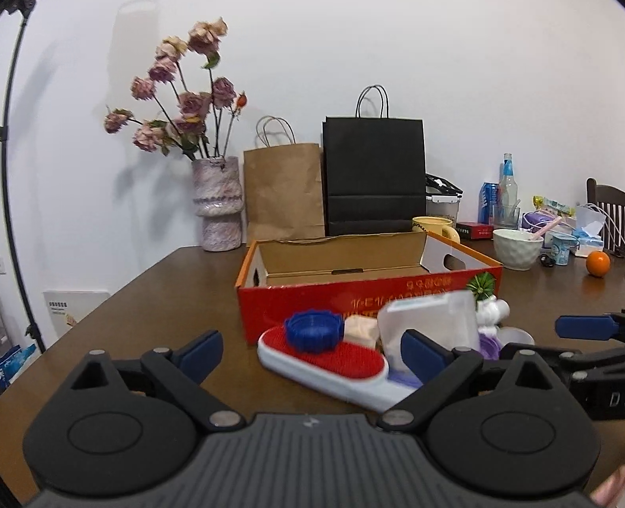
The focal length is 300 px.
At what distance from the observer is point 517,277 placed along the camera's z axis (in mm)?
457

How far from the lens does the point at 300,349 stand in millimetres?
248

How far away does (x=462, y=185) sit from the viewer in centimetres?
80.5

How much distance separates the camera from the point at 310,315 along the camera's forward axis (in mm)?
271

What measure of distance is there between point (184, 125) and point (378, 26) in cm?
62.8

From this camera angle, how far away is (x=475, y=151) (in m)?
0.774

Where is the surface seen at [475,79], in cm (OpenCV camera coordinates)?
(51.4, -55.6, 70.9)

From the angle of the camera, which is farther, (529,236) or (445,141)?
(445,141)

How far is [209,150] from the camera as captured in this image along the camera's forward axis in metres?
0.723

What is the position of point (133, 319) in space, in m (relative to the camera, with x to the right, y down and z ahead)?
(-0.264, 0.095, 0.369)

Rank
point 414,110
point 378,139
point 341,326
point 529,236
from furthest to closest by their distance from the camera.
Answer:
point 414,110 → point 378,139 → point 529,236 → point 341,326

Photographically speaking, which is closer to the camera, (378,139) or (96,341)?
(96,341)

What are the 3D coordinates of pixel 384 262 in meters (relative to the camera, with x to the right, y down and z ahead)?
(0.134, 0.016, 0.541)

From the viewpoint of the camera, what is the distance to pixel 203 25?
409mm

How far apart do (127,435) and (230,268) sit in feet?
1.844

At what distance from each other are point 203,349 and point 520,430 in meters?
0.120

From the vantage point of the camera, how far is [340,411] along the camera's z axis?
213 millimetres

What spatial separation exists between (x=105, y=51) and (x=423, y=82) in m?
1.062

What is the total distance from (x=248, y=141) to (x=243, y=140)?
1.5cm

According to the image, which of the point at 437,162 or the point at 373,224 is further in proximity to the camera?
the point at 437,162

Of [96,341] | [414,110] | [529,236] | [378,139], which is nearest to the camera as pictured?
[96,341]

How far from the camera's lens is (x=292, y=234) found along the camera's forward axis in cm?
74.4

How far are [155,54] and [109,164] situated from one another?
1.253 feet
